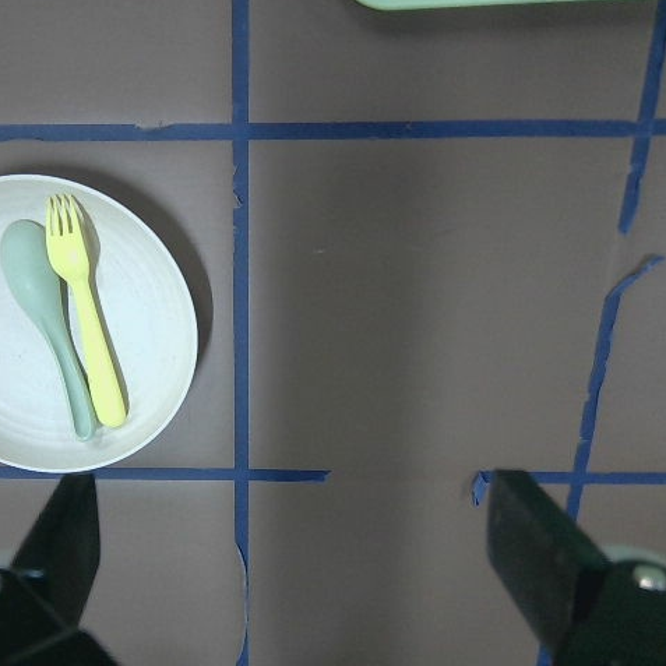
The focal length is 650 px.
Aiming the end effector at the fork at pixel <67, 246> requires, in the camera image, a move up.
From the hand's current position, the fork is to the left.
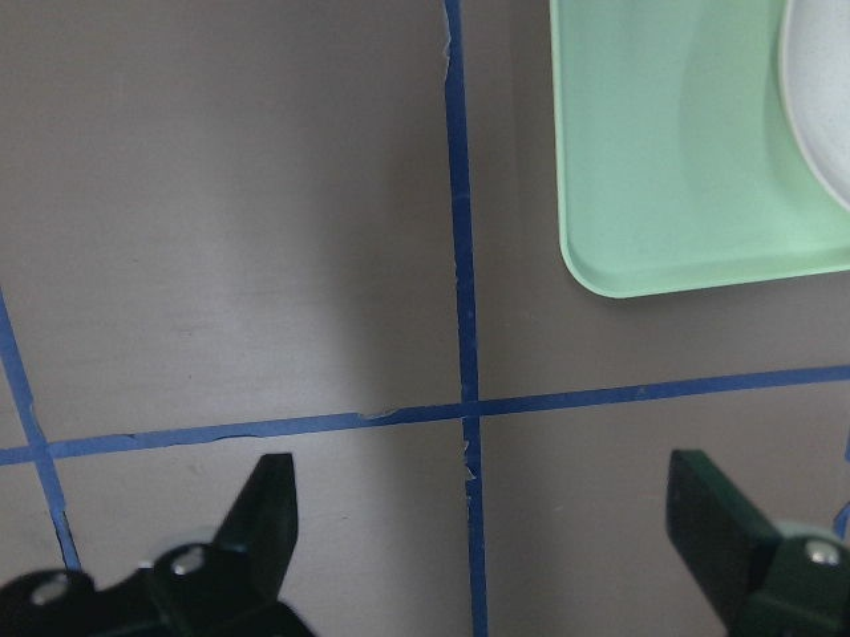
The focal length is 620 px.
Aiming the end effector at the tray at pixel <688, 191> requires, in the camera image, a move up.
From the hand's current position, the tray at pixel <688, 191> is to the right.
